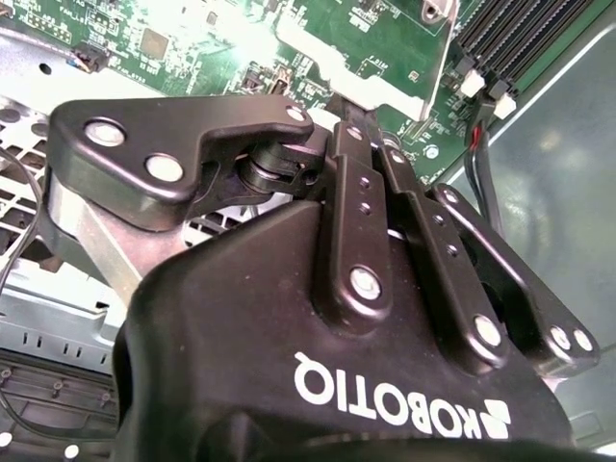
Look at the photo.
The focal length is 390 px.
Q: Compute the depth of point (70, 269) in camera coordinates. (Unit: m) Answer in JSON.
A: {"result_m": 0.172}
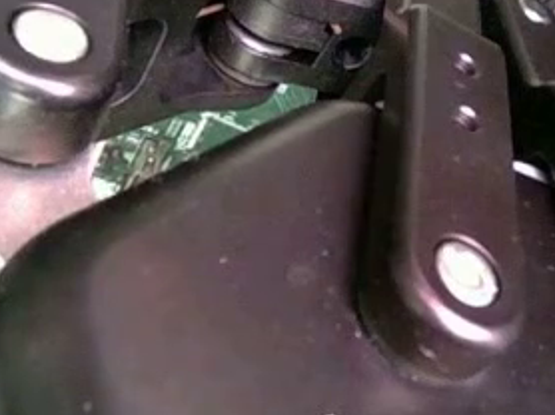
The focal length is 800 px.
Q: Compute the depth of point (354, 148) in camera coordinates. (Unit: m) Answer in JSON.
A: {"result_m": 0.077}
